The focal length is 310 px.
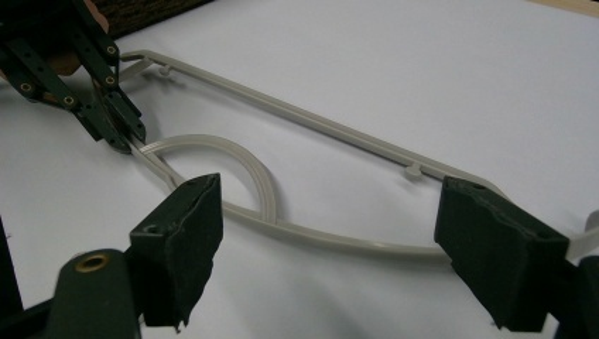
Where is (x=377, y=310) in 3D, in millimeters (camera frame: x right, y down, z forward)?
(39, 69, 150)

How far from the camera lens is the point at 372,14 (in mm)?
346

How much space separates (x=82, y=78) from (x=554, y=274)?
38.3cm

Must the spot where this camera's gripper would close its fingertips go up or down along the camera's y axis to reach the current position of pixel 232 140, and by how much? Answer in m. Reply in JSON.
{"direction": "up", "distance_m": 0.029}

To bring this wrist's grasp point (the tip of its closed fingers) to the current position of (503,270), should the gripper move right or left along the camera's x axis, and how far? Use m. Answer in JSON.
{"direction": "right", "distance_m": 0.040}

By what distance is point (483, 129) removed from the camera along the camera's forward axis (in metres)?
0.221

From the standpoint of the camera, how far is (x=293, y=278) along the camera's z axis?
163mm

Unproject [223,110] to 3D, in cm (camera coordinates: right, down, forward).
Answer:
(-6.3, -4.9, 25.9)

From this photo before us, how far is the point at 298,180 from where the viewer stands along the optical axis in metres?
0.205

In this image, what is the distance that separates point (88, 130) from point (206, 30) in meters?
0.194

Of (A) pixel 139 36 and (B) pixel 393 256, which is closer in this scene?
(B) pixel 393 256

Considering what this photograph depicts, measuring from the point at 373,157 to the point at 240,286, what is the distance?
0.391 feet

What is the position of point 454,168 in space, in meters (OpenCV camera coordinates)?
(0.101, 0.000, 0.200)

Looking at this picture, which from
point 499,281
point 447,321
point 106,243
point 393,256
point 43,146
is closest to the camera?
point 499,281

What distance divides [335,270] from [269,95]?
0.163 m

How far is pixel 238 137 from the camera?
237mm

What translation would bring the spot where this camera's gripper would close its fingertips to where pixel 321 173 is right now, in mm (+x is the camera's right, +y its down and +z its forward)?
(6, -4, 95)

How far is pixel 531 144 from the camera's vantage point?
0.683 ft

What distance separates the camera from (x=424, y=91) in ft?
0.833

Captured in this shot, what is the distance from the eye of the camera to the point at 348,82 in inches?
10.60

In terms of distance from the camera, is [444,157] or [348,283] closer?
[348,283]

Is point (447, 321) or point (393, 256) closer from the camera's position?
point (447, 321)

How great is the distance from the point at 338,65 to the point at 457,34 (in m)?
0.128

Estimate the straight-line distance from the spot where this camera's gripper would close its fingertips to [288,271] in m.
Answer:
0.074

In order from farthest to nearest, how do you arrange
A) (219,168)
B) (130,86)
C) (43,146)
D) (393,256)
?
1. (130,86)
2. (43,146)
3. (219,168)
4. (393,256)

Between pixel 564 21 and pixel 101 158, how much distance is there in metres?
0.441

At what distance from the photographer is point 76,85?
0.990ft
